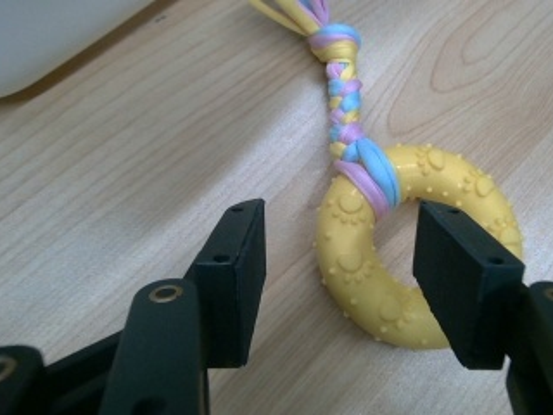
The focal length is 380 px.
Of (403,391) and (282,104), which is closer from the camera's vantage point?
(403,391)

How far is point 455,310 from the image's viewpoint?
75 millimetres

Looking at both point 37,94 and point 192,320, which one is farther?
point 37,94

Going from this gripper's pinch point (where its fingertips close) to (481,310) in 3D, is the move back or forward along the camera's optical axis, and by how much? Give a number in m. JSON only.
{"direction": "back", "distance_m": 0.045}

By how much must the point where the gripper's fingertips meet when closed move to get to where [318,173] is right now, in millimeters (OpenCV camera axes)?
(-2, -21, 33)

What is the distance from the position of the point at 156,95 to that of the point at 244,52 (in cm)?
4.1

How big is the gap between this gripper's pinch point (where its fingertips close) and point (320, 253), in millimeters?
11

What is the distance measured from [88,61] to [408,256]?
15.2 cm

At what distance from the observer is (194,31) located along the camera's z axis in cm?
16.6

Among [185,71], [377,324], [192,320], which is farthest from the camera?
[185,71]

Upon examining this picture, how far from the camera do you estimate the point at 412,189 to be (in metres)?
0.125

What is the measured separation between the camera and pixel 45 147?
15.0cm

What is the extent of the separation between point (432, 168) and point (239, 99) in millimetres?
82

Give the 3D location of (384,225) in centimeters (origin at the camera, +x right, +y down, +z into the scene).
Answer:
(4.1, 0.7, 13.8)

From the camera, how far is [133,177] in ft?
0.479

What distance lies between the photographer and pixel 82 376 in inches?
2.54

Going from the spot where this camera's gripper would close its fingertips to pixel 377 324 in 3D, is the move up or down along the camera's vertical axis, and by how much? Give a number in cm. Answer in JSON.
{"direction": "down", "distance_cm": 2.8}

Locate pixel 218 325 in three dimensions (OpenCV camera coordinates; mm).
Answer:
(-11, 23, 75)

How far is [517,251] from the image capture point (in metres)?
0.115

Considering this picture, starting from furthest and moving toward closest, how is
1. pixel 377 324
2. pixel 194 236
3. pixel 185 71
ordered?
pixel 185 71
pixel 194 236
pixel 377 324

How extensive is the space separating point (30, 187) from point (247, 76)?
93 millimetres

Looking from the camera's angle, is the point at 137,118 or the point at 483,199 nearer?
the point at 483,199

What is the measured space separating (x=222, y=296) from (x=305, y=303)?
63 mm

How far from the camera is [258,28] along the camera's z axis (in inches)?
6.56

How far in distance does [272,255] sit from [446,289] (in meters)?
0.069

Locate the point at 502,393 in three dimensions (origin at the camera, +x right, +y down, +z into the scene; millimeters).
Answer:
(76, 62, 119)

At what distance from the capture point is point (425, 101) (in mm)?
154
